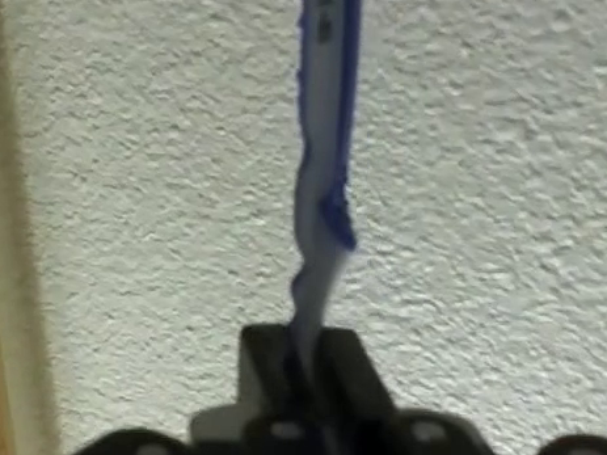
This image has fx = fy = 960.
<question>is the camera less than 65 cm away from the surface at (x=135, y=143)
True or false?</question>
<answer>true</answer>
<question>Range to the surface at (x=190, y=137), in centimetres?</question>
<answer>47.0 cm</answer>
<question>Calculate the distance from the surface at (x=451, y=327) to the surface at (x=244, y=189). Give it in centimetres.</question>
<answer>11.5 cm</answer>
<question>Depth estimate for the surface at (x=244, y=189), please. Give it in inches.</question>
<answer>18.3 in</answer>
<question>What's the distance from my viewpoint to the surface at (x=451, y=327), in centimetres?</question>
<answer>43.8 cm</answer>
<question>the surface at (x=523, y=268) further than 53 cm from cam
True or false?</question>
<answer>false</answer>
